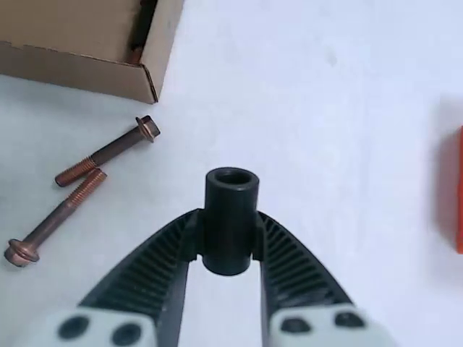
Q1. How wide does the black sleeve located at (231,189) measure?
A1. 2.1 cm.

Q2. What's the biggest dimension of the black sleeve located at (231,189)?
A2. 4.3 cm.

Q3. please estimate depth for the table located at (325,108)
A3. 24.8 cm.

Q4. Of the black sleeve located at (231,189) and the cardboard box located at (87,69), which one is farther from the camera?
A4. The cardboard box.

